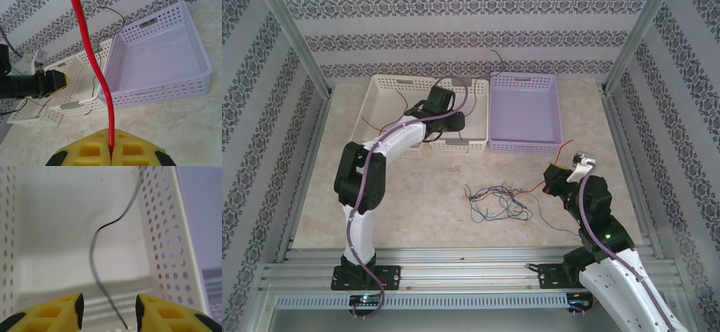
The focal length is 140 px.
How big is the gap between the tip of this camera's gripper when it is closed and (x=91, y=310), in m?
0.110

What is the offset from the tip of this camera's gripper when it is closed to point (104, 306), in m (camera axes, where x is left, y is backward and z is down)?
(0.007, -0.101, 0.047)

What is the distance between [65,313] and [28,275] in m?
0.137

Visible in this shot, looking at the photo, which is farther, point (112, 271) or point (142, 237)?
point (142, 237)

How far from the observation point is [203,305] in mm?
143

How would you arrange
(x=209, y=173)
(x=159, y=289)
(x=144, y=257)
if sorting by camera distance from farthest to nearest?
(x=209, y=173)
(x=144, y=257)
(x=159, y=289)

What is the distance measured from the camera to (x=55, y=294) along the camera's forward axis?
17.9cm

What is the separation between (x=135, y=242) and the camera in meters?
0.228

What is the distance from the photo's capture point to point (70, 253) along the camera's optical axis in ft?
0.641

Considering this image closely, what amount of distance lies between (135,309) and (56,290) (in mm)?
118

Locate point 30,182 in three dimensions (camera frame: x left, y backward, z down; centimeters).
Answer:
(11.5, -19.9, -10.0)

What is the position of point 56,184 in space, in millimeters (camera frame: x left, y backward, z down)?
(81, -210, -103)

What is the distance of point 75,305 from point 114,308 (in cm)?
13.6

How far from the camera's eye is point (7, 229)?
15.2 centimetres

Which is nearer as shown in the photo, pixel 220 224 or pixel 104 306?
pixel 104 306

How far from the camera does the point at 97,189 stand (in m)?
0.228

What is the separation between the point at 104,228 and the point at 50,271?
0.332 ft

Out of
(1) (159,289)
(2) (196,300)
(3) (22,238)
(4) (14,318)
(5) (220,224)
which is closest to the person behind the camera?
(4) (14,318)

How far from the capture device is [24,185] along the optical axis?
7.67 inches

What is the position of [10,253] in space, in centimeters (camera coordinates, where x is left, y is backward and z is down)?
(11.2, -15.4, 0.3)

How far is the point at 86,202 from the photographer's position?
218 millimetres

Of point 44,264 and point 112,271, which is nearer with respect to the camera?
point 44,264

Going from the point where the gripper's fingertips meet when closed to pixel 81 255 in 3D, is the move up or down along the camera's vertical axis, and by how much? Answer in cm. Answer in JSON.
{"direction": "up", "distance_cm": 2.6}

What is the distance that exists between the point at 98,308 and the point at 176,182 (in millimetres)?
196

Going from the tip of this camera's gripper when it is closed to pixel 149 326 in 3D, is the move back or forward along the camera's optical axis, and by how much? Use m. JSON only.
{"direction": "back", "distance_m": 0.029}

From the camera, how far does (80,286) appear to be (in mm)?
190

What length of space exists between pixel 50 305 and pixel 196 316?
73 mm
